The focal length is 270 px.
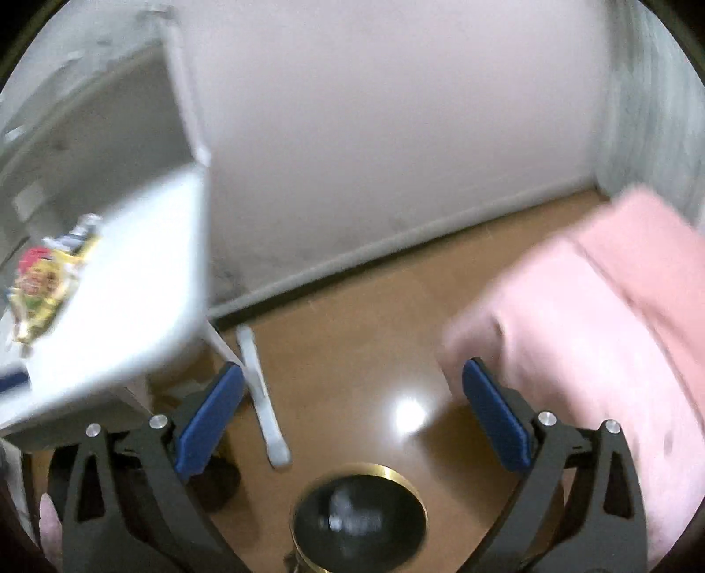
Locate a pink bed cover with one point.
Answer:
(608, 309)

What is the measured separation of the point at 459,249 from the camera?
1.098 meters

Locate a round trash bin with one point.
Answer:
[359, 518]

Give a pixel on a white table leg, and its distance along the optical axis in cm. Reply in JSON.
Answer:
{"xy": [260, 392], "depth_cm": 70.1}

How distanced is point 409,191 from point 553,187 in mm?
1112

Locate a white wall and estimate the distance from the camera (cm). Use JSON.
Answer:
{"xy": [374, 154], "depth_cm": 75.4}

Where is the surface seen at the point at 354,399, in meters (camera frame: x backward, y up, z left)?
(-0.704, -0.304, -0.009)

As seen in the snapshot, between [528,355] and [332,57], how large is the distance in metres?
0.775

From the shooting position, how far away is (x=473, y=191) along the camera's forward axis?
3.325 ft

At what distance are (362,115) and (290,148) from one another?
0.226 meters

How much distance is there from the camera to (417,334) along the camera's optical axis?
32.69 inches

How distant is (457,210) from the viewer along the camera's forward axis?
3.446 feet

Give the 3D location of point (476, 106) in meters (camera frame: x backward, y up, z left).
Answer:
(-0.738, 0.657, -0.453)

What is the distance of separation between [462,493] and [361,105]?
105.2 cm

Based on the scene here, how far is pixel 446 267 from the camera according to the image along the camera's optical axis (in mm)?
1028

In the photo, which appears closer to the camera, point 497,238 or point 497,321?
point 497,321

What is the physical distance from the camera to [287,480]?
55.3cm

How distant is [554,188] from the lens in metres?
1.236

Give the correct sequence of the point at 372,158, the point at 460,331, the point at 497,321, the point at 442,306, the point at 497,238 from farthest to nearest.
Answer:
1. the point at 497,238
2. the point at 442,306
3. the point at 372,158
4. the point at 460,331
5. the point at 497,321

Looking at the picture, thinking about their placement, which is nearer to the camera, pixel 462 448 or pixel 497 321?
pixel 497 321

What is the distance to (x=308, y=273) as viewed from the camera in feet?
3.141
